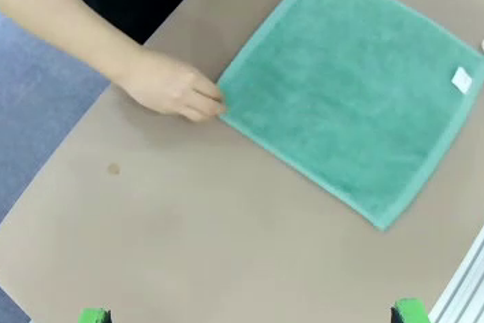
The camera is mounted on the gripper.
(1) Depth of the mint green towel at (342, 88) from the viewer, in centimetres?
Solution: 73.7 centimetres.
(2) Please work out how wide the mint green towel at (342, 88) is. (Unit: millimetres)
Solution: 345 millimetres.
